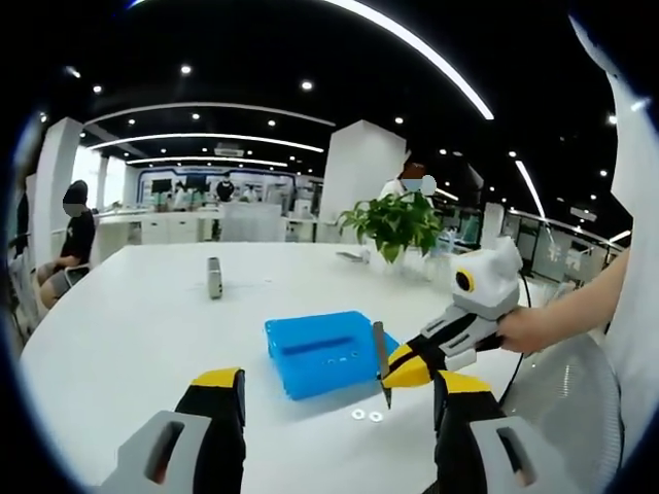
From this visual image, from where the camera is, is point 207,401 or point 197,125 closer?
point 207,401

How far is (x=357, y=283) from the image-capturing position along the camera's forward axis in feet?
2.280

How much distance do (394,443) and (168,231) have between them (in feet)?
9.002

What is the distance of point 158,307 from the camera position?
33.5cm

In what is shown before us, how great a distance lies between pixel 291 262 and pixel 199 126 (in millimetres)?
4619

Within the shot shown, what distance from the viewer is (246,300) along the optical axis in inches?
18.25

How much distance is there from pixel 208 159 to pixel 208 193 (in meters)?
0.908

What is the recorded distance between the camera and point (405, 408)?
234 mm

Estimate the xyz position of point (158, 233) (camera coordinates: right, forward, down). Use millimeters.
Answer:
(-2128, 1815, -405)

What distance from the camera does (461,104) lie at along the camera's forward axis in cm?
187.0

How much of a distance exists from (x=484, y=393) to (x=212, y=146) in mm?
5876

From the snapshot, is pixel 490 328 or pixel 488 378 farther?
pixel 488 378

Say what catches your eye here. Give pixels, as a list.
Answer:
- white table (155, 341)

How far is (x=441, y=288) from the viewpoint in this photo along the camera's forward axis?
2.470 ft

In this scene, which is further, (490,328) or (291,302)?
(291,302)

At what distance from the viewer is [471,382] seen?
80 mm

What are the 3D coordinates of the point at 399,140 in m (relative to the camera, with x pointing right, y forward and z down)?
(0.969, 3.177, -2.189)

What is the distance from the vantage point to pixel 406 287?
28.43 inches
